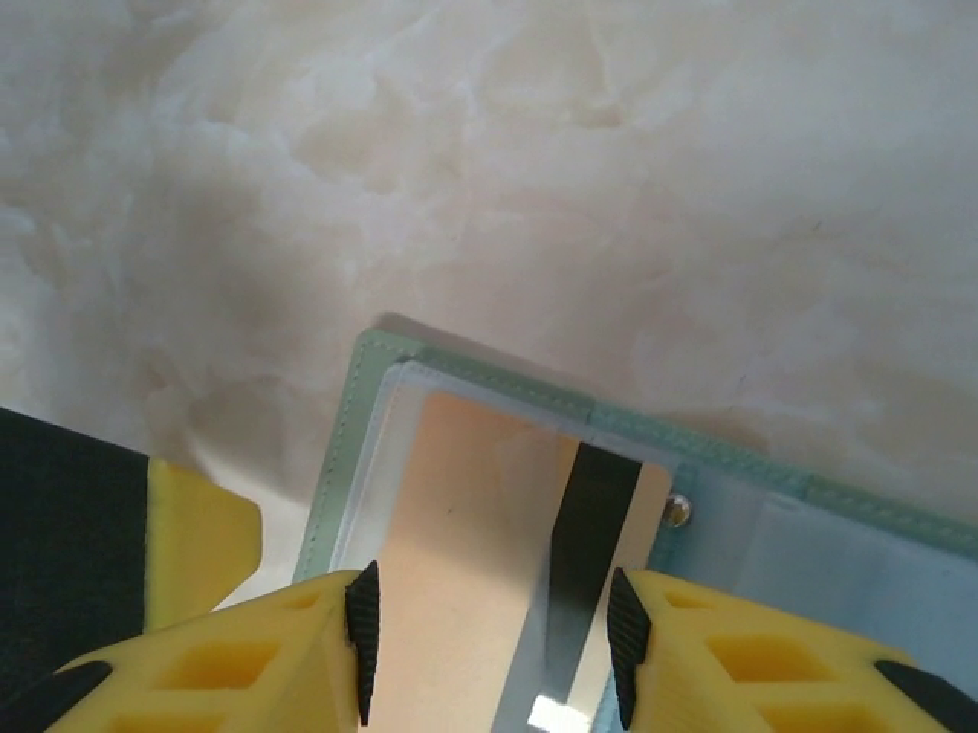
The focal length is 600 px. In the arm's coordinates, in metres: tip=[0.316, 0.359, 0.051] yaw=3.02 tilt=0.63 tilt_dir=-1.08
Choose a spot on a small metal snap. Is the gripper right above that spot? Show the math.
Small metal snap: pixel (676, 509)
Going straight down, the gripper lands at: (563, 544)
Gap right in the image: about 0.024 m
Gap up in the image: about 0.009 m
Image right, in the arm's axes = (cos(yaw), sin(yaw)) = (cos(3.02), sin(3.02)) = (-0.993, 0.121)
Image up, in the arm's axes = (-sin(yaw), cos(yaw)) = (-0.121, -0.993)
Move = gap right * image right + gap up * image up = 0.024 * (-0.993, 0.121) + 0.009 * (-0.121, -0.993) = (-0.025, -0.006) m
New position = tip + move = (0.316, 0.359) + (-0.025, -0.006) = (0.291, 0.353) m
Length of the move = sqrt((-0.025)^2 + (-0.006)^2) = 0.026 m
Lined up (within 0.02 m)? 0.026 >= 0.02, so no
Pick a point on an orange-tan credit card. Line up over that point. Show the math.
Orange-tan credit card: pixel (476, 521)
Going straight down, the gripper lands at: (563, 544)
Gap right in the image: about -0.021 m
Gap up in the image: about 0.004 m
Image right, in the arm's axes = (cos(yaw), sin(yaw)) = (cos(3.02), sin(3.02)) = (-0.993, 0.121)
Image up, in the arm's axes = (-sin(yaw), cos(yaw)) = (-0.121, -0.993)
Move = gap right * image right + gap up * image up = -0.021 * (-0.993, 0.121) + 0.004 * (-0.121, -0.993) = (0.020, -0.007) m
New position = tip + move = (0.316, 0.359) + (0.020, -0.007) = (0.336, 0.352) m
Length of the move = sqrt(0.020^2 + (-0.007)^2) = 0.021 m
Lined up already (within 0.02 m)? 0.021 >= 0.02, so no
